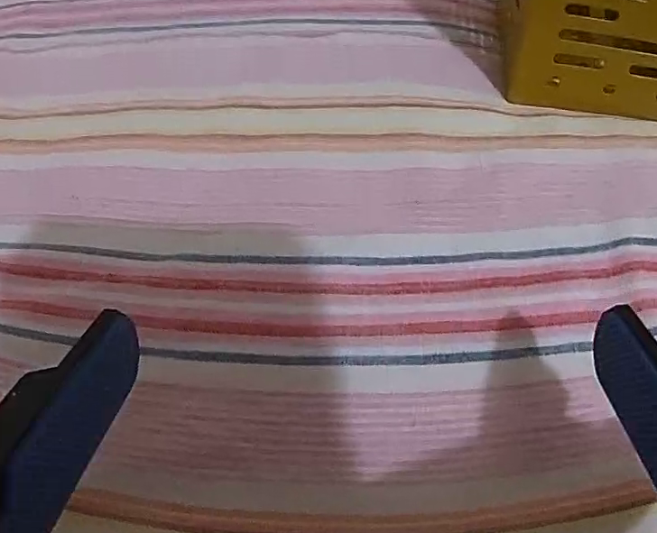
**Question:** What's the distance from my viewpoint to pixel <213, 522>?
1. 19 centimetres
2. 12 centimetres
**Answer:** 2

**Question:** Estimate depth: pixel <127, 271>.
1. 16 centimetres
2. 3 centimetres
3. 7 centimetres
**Answer:** 1

**Question:** Report the depth value at pixel <49, 293>.
1. 16 centimetres
2. 32 centimetres
**Answer:** 1

